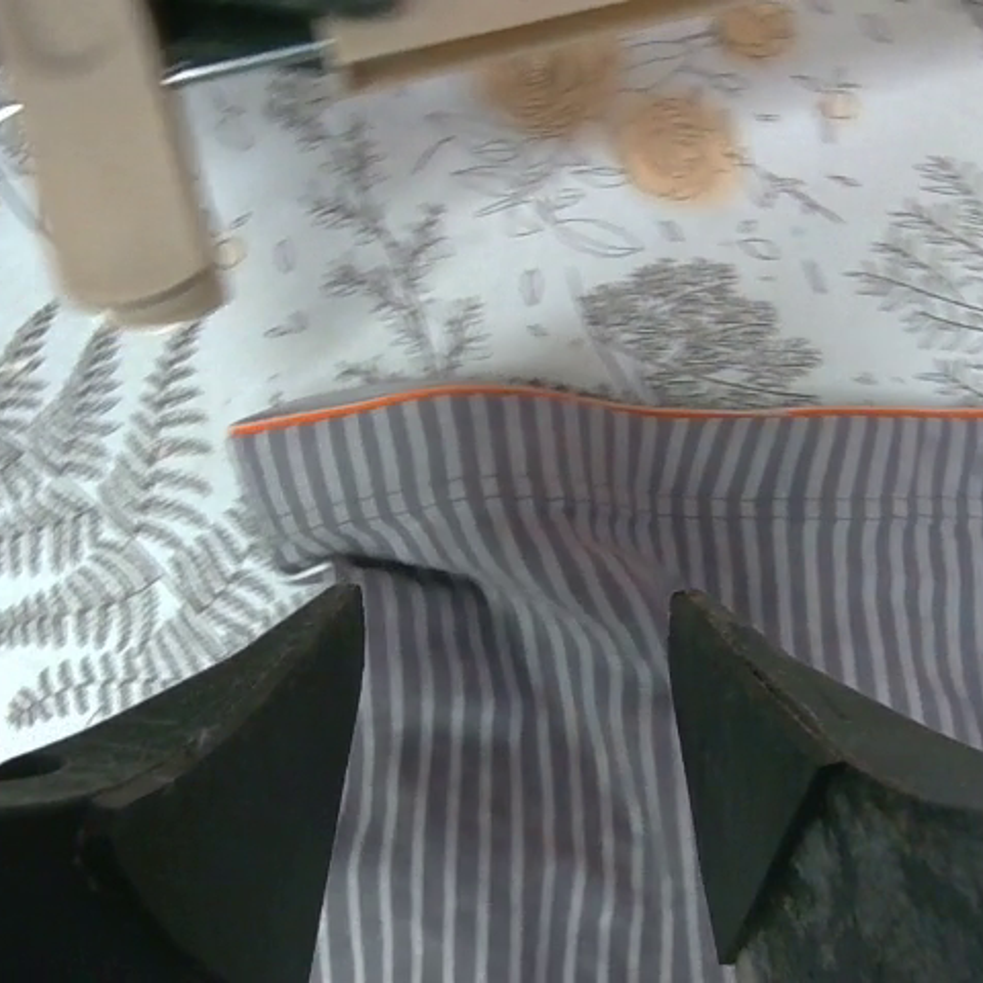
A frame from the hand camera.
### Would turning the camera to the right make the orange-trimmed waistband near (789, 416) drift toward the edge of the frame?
No.

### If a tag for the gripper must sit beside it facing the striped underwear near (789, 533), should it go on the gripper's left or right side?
Right.

